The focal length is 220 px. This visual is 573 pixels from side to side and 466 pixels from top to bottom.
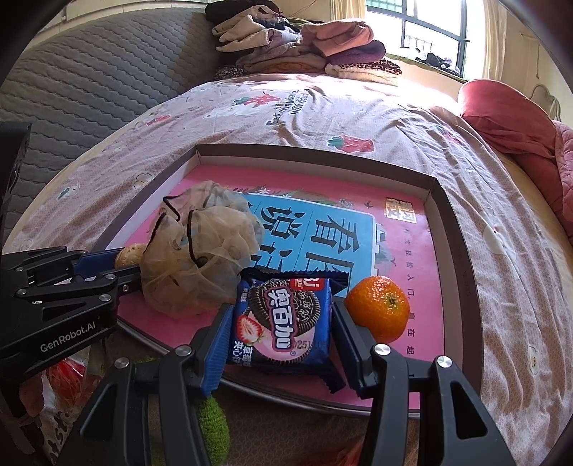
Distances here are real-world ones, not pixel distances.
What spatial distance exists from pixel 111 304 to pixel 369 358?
0.380 ft

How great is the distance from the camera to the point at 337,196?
0.21m

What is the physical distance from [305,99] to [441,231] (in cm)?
43.5

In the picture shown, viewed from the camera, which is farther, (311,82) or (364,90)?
(311,82)

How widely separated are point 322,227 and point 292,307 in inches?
3.68

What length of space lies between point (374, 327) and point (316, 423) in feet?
0.21

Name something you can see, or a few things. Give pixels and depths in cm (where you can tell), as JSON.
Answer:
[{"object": "pink book", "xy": [405, 250], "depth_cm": 16.7}, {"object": "beige mesh drawstring bag", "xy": [201, 250]}, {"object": "blue cookie packet", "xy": [283, 319], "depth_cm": 10.8}, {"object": "orange", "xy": [379, 307], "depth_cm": 10.5}, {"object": "shallow box lid", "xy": [314, 152], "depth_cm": 22.5}, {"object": "walnut", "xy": [130, 254], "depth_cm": 13.6}]

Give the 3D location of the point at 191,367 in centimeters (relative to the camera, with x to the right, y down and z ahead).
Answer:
(-3.5, 4.4, 6.9)

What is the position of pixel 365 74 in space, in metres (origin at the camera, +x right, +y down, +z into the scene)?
(0.381, -0.829, 0.736)

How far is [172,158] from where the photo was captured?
284 mm

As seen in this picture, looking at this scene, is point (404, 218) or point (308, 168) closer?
point (404, 218)

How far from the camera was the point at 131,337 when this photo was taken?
0.12 metres

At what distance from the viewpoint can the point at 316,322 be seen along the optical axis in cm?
10.6

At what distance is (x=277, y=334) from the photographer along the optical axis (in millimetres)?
103

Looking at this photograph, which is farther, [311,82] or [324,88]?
[311,82]

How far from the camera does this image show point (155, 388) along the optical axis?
0.06m

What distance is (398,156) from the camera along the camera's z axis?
27.5cm

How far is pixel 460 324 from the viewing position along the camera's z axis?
11.0cm
